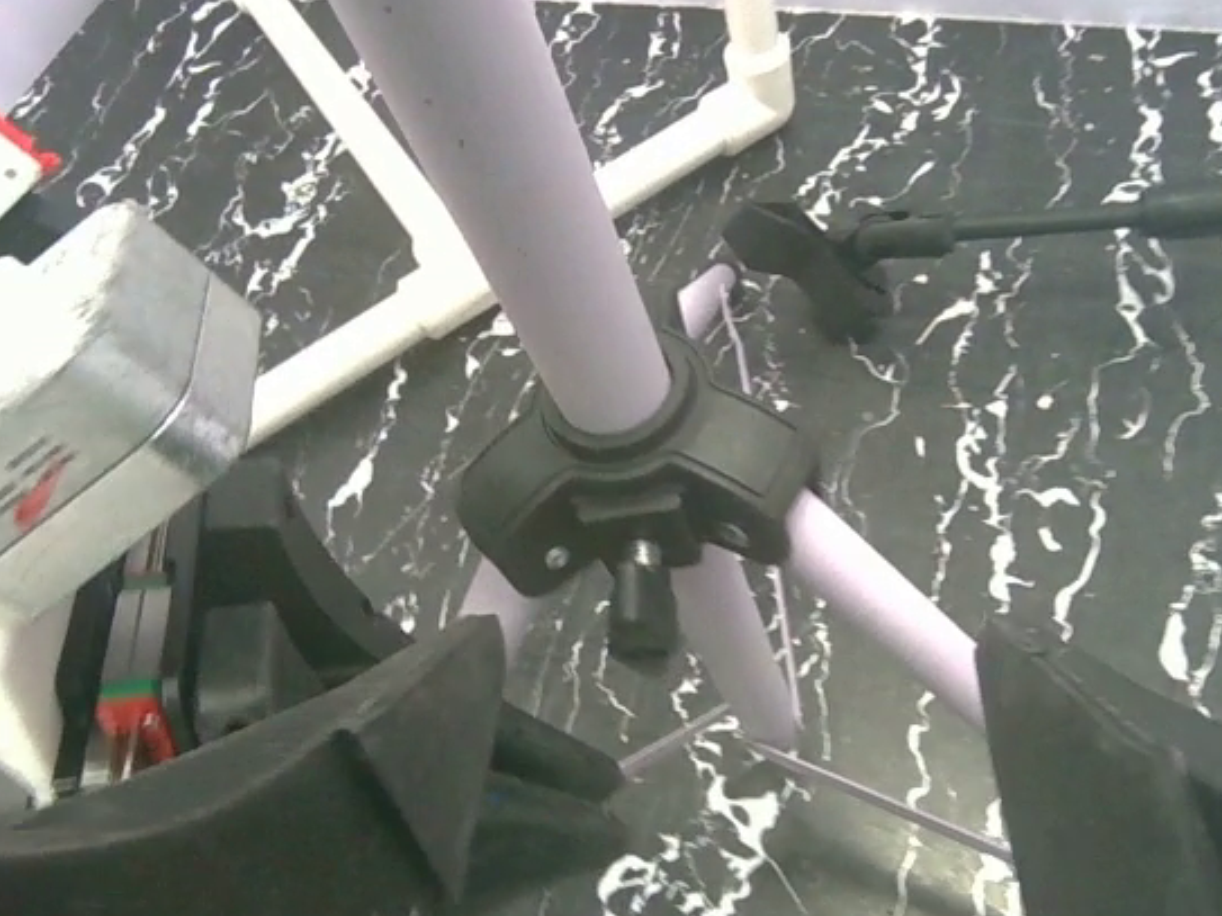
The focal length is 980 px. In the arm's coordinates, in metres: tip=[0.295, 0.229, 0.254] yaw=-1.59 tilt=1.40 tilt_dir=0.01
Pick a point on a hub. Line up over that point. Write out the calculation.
Hub: pixel (631, 478)
Going straight down, the gripper lands at: (833, 884)
Error right in the picture ~ -0.011 m
Error up in the picture ~ 0.023 m
Picture right, in the arm's axes = (cos(yaw), sin(yaw)) = (cos(-1.59), sin(-1.59)) = (-0.019, -1.000)
Picture up, in the arm's axes = (-sin(yaw), cos(yaw)) = (1.000, -0.019)
Move = error right * picture right + error up * picture up = -0.011 * (-0.019, -1.000) + 0.023 * (1.000, -0.019) = (0.023, 0.011) m
Goal = tip + move = (0.295, 0.229) + (0.023, 0.011) = (0.318, 0.240) m
Length of the move = sqrt(0.023**2 + 0.011**2) = 0.025 m
Lined up before moving (within 0.02 m)? 0.025 >= 0.02, so no
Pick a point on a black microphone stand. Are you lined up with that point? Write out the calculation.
Black microphone stand: pixel (1148, 210)
Going straight down, the gripper lands at: (833, 884)
Error right in the picture ~ 0.149 m
Error up in the picture ~ 0.251 m
Picture right, in the arm's axes = (cos(yaw), sin(yaw)) = (cos(-1.59), sin(-1.59)) = (-0.019, -1.000)
Picture up, in the arm's axes = (-sin(yaw), cos(yaw)) = (1.000, -0.019)
Move = error right * picture right + error up * picture up = 0.149 * (-0.019, -1.000) + 0.251 * (1.000, -0.019) = (0.248, -0.154) m
Goal = tip + move = (0.295, 0.229) + (0.248, -0.154) = (0.543, 0.075) m
Length of the move = sqrt(0.248**2 + (-0.154)**2) = 0.292 m
Lined up (within 0.02 m)? 0.292 >= 0.02, so no
